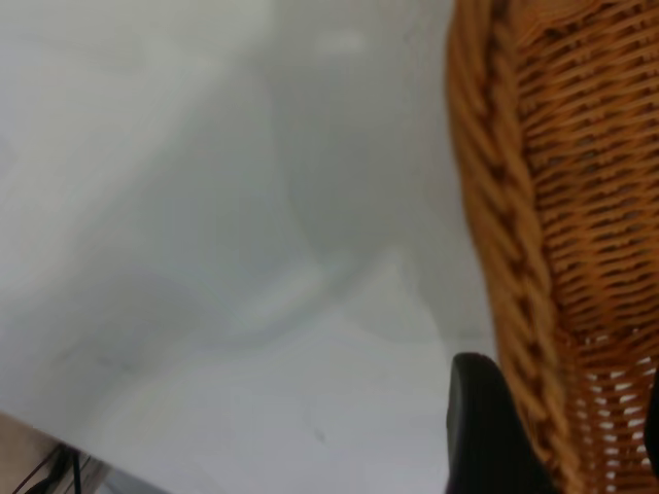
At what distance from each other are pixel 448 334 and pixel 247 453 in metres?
0.102

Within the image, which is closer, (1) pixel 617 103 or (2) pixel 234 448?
(1) pixel 617 103

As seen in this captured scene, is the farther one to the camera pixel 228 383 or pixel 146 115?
pixel 228 383

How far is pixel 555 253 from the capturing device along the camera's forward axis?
24.2 centimetres

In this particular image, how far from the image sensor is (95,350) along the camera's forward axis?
255mm

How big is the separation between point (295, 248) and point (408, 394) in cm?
8.3

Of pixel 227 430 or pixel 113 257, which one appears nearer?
pixel 113 257

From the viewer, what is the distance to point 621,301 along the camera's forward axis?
0.249 metres

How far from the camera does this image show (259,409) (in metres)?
0.269

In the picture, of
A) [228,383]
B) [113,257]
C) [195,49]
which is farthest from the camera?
[228,383]

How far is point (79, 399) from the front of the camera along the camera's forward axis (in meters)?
0.262

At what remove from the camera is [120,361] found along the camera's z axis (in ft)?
0.845

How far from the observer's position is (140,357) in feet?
0.845

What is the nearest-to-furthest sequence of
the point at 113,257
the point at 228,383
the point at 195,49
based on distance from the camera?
1. the point at 195,49
2. the point at 113,257
3. the point at 228,383

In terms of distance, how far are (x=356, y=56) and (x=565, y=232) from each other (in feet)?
0.334

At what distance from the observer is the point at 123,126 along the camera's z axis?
227mm

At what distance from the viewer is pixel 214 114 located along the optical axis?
22.8cm

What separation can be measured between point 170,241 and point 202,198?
21 mm

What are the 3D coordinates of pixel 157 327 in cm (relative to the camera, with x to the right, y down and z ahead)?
(-7.2, 2.9, 25.3)

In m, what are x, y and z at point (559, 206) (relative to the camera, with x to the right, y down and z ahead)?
(0.083, -0.018, 0.236)

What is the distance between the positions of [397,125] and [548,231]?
69mm

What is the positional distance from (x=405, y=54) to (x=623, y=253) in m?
0.112

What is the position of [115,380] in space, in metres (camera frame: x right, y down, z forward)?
(-0.090, 0.052, 0.260)
